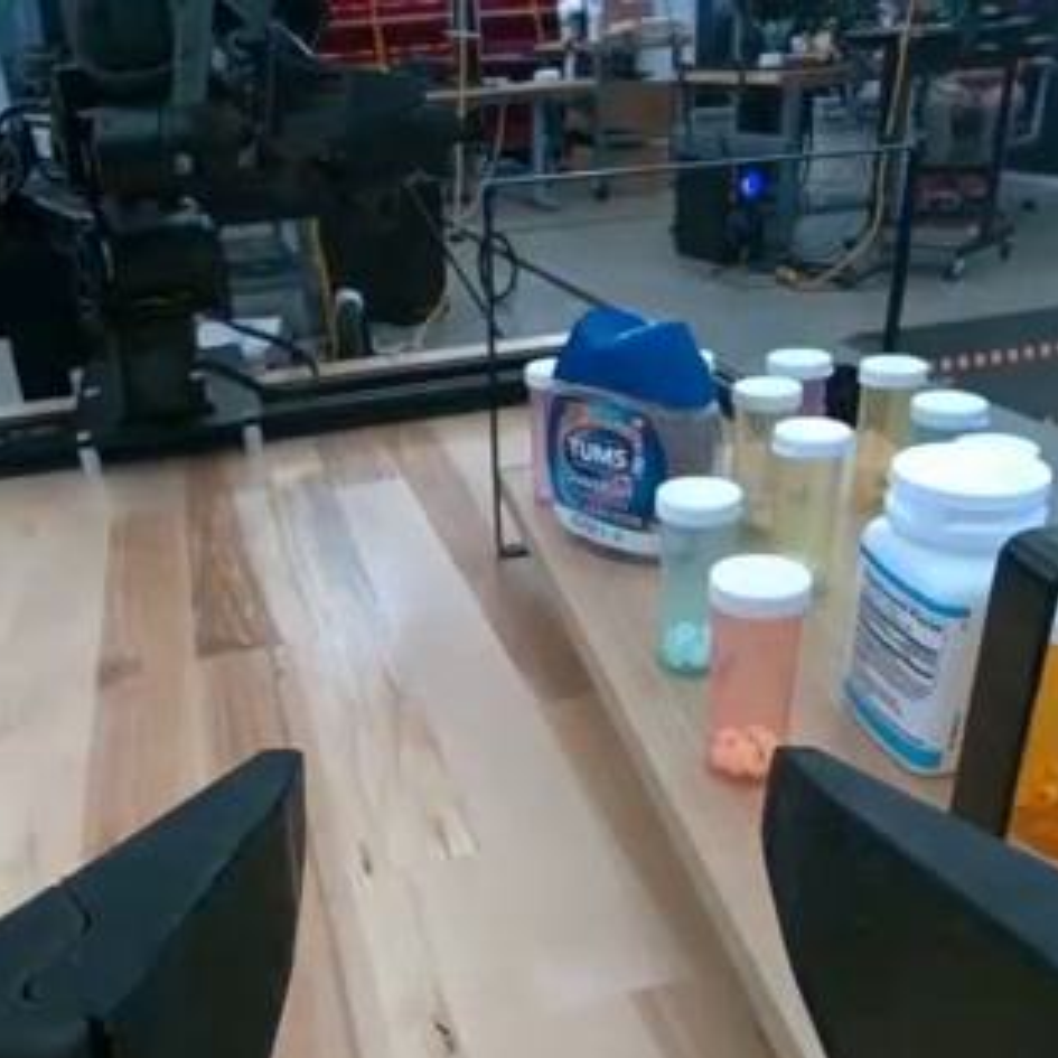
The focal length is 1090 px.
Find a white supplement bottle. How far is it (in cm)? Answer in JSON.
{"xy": [968, 492], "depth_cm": 27.3}
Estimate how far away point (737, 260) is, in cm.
433.4
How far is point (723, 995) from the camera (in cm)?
30.2
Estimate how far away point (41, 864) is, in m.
0.370
